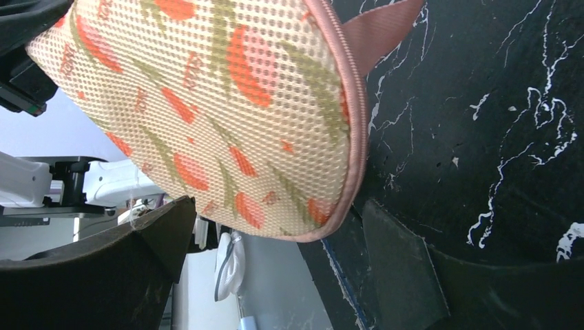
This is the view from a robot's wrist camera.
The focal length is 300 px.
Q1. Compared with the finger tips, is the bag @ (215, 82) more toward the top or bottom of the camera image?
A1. top

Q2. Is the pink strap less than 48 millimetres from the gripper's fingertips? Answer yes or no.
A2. no

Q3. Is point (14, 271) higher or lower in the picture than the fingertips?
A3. lower

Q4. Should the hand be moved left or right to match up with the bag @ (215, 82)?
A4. left

